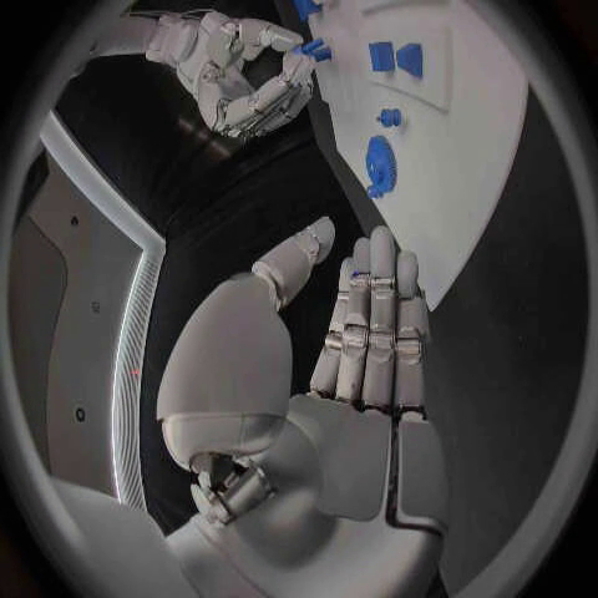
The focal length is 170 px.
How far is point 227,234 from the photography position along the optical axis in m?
1.17

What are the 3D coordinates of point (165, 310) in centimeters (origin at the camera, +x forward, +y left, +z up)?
(115.0, 113.0, -7.4)

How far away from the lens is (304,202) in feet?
3.42

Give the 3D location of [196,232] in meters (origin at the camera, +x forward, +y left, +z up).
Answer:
(1.323, 0.946, 0.491)

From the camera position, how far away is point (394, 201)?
0.622 feet

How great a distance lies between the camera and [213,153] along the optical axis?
110.9 centimetres

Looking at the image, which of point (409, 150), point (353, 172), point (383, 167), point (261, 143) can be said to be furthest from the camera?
point (261, 143)

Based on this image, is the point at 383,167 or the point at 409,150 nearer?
the point at 409,150

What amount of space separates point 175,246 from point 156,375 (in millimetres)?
996

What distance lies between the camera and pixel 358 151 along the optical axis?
0.25 m

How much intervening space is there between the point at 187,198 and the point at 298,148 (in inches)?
43.91

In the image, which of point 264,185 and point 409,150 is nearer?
point 409,150

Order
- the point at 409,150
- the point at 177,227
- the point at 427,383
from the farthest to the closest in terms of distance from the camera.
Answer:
the point at 177,227, the point at 427,383, the point at 409,150

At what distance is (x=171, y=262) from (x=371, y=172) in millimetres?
1753

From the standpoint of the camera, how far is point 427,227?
0.445 ft

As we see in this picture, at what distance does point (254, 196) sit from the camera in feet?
3.98

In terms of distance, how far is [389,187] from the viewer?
0.572ft

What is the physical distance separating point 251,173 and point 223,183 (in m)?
0.28

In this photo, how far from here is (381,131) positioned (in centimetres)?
14.8

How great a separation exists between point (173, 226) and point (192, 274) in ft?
2.49

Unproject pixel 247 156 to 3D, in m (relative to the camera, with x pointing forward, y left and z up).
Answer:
(1.224, 0.459, 0.994)

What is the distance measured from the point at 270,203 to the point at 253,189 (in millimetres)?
268

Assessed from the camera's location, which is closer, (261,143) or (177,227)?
(261,143)
